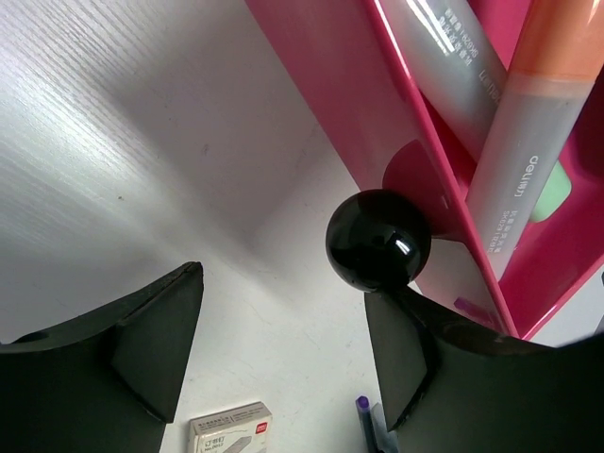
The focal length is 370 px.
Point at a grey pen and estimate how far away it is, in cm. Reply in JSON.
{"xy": [439, 47], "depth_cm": 11.9}
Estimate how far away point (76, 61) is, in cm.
16.9
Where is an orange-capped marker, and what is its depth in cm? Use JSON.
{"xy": [533, 123], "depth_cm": 10.4}
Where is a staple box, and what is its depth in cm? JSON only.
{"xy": [226, 429], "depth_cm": 24.2}
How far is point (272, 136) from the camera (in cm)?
23.2
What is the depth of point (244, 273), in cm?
24.2
